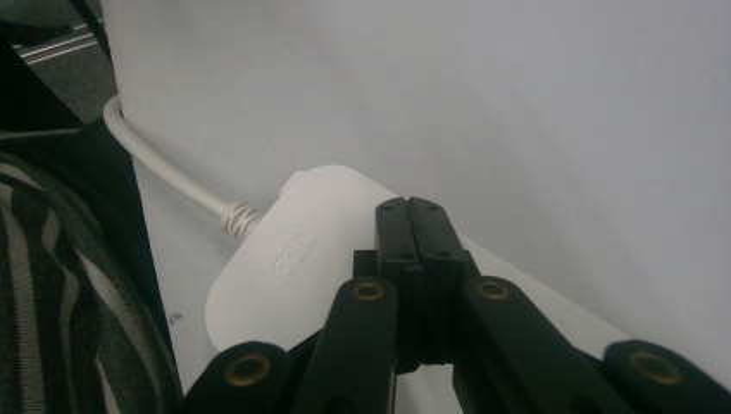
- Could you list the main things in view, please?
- Black gripper, white device with a cable, pale table surface, striped fabric
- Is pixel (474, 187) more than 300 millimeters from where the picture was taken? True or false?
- false
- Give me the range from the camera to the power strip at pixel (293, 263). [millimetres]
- 115 millimeters or so.
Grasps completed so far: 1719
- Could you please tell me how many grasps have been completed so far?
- So far, 1719 grasps have been completed.
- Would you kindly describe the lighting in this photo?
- Rather dim and soft
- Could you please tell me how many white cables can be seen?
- One white cable
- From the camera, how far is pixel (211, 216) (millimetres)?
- Roughly 153 millimeters.
